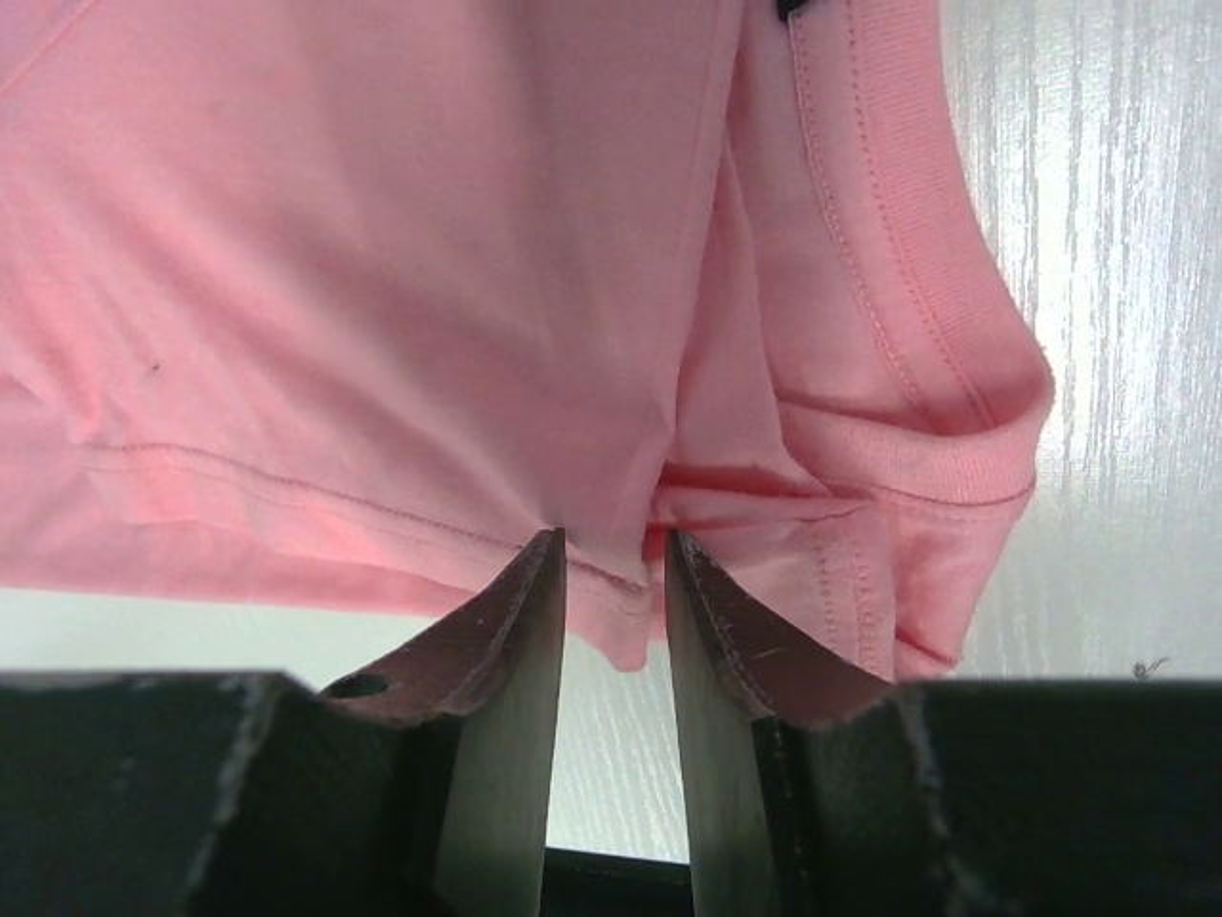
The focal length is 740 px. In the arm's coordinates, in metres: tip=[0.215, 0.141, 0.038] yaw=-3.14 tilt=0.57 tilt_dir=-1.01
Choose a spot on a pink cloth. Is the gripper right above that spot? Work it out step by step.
Pink cloth: at (382, 249)
Going straight down, the gripper lands at: (626, 533)
Offset right in the image ≈ -0.056 m
Offset up in the image ≈ 0.055 m
Image right, in the arm's axes = (cos(yaw), sin(yaw)) = (cos(-3.14), sin(-3.14)) = (-1.000, -0.002)
Image up, in the arm's axes = (-sin(yaw), cos(yaw)) = (0.002, -1.000)
Move = offset right × image right + offset up × image up = -0.056 × (-1.000, -0.002) + 0.055 × (0.002, -1.000) = (0.056, -0.055) m
New position = tip + move = (0.215, 0.141) + (0.056, -0.055) = (0.271, 0.086) m
Distance to move = √(0.056² + (-0.055)²) = 0.078 m
Lined up (within 0.02 m)? 0.078 ≥ 0.02, so no
